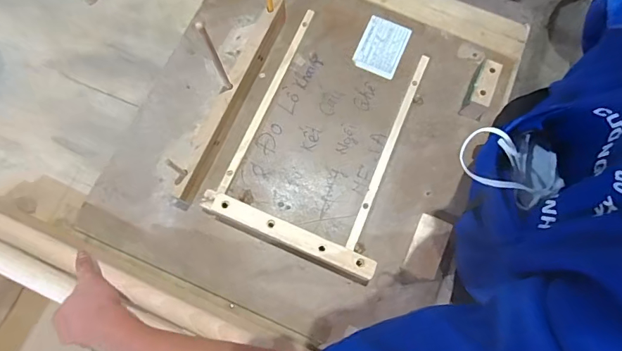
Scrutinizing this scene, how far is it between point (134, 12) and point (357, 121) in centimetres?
45.1

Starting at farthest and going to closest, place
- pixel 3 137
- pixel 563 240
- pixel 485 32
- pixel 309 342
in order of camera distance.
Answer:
1. pixel 485 32
2. pixel 3 137
3. pixel 309 342
4. pixel 563 240

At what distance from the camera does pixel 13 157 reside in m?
0.668

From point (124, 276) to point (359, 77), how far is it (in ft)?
1.574

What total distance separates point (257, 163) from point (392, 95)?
258 mm

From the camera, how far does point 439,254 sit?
606 mm

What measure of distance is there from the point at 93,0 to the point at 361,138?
549 millimetres

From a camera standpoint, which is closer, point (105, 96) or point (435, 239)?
point (435, 239)

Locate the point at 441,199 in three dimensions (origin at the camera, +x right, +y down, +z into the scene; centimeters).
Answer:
(21.0, 3.9, 65.7)

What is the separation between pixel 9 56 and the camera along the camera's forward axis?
0.712m

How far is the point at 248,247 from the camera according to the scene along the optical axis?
62.3 cm

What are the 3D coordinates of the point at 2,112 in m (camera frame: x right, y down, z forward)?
(-0.520, -0.106, 0.688)

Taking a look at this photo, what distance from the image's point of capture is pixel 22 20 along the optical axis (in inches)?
28.74

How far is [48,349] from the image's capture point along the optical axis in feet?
1.900

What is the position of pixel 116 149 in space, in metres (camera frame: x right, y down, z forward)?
(-0.319, -0.042, 0.670)

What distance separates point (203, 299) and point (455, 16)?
663 millimetres

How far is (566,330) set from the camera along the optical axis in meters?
0.143

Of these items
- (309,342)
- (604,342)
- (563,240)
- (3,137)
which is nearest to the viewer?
(604,342)

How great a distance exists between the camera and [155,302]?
539 millimetres

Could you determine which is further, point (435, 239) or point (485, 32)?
point (485, 32)

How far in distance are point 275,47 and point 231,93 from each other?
142 mm

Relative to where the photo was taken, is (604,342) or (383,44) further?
(383,44)

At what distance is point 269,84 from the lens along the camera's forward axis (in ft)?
2.276
